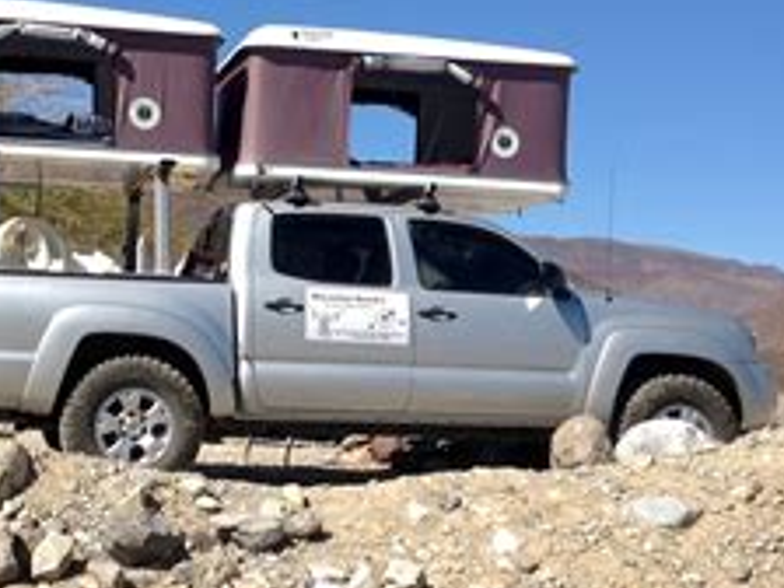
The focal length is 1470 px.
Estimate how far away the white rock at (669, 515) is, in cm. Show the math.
Endpoints: (629, 510), (700, 516)
Physical span ≈ 34.8 cm
Apparent span = √((700 - 629)² + (516 - 510)²) = 71 px
Distance from the camera = focal length × physical span / apparent span = 1470 × 34.8 / 71 = 720.5 cm
